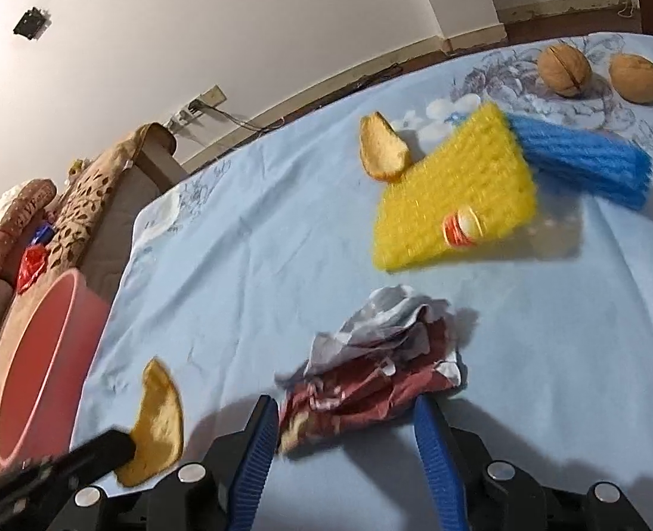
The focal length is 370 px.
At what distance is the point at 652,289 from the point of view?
100 millimetres

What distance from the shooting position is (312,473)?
0.129 metres

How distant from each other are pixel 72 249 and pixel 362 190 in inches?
24.03

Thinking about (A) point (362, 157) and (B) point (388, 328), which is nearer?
(B) point (388, 328)

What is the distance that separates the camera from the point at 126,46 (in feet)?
4.234

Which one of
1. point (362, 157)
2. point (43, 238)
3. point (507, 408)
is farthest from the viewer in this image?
point (43, 238)

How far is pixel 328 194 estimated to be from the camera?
229mm

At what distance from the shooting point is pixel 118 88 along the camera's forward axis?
143.5cm

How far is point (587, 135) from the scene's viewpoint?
111mm

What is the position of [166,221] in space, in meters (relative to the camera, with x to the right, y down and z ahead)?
(-0.153, -0.045, 0.328)

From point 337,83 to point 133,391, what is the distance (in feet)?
5.379

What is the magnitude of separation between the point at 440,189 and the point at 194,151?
1.853 metres

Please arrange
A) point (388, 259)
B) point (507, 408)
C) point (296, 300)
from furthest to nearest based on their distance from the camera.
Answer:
point (296, 300)
point (388, 259)
point (507, 408)

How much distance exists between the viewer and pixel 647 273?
0.344ft

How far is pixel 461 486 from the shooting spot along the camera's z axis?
6.6 cm

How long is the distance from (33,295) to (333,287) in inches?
24.05

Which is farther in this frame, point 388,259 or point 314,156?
point 314,156

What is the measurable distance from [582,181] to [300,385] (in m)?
0.155

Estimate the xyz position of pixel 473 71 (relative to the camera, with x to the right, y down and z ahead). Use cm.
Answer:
(10.1, -14.2, 22.1)

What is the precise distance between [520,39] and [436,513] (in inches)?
70.43

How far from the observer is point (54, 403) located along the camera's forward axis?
220 millimetres

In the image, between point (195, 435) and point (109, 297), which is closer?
point (195, 435)

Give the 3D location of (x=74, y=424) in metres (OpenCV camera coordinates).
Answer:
(-0.195, 0.112, 0.212)
